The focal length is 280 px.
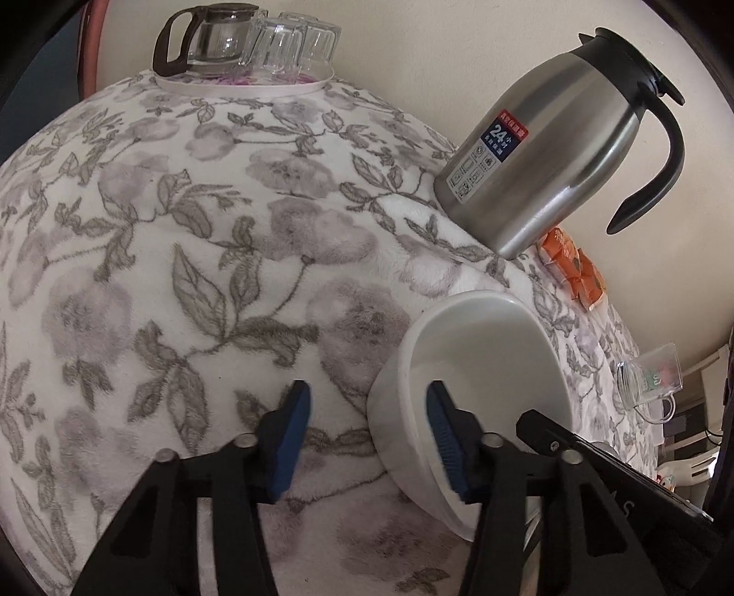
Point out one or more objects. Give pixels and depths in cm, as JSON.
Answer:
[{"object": "steel thermos jug", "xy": [546, 161], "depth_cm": 16.8}]

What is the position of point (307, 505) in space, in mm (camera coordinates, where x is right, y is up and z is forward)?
(-28, -91, 111)

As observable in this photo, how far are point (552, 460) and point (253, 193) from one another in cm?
21.6

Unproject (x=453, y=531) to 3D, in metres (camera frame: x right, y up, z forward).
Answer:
(0.032, -0.079, 0.077)

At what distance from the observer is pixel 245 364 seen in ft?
0.424

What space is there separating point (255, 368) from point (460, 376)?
12.7cm

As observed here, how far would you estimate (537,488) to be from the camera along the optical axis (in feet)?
0.202

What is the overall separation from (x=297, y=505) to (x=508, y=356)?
13.9 centimetres

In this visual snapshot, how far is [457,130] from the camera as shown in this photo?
359 millimetres

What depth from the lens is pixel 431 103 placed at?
1.117 ft

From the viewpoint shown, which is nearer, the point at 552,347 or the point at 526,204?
the point at 552,347

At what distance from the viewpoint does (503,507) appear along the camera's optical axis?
4.9cm

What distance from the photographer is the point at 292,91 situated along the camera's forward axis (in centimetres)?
25.3

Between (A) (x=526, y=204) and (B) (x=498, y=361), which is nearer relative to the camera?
(B) (x=498, y=361)

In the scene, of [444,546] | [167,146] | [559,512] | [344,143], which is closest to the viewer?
[559,512]

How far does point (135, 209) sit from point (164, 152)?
7.1cm

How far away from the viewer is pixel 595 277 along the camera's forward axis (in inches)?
11.42

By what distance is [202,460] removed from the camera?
0.068 metres
